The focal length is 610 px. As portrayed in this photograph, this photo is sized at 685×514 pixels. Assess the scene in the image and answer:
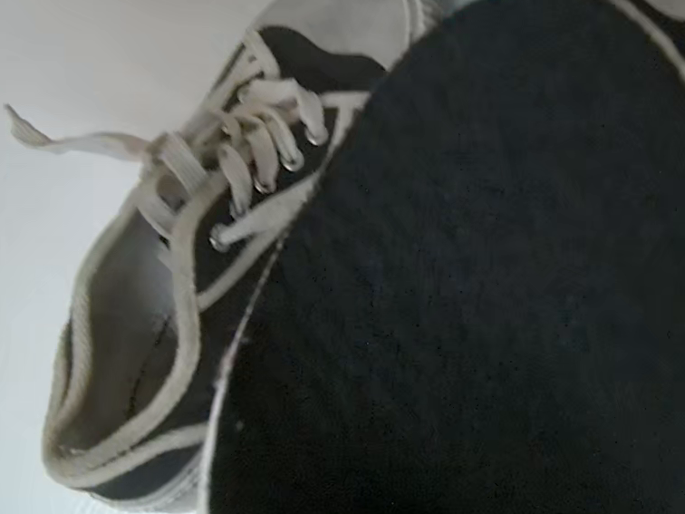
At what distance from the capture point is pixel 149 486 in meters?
0.235

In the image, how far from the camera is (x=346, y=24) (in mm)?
268

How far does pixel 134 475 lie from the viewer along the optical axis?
0.228 metres

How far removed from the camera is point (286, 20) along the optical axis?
0.277 metres

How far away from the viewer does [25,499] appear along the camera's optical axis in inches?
12.51

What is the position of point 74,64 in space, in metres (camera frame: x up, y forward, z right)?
(0.098, 0.365, -0.148)

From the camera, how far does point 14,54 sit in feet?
1.260

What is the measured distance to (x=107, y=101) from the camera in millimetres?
351

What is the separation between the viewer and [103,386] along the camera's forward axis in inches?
9.39

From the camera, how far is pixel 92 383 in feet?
0.774
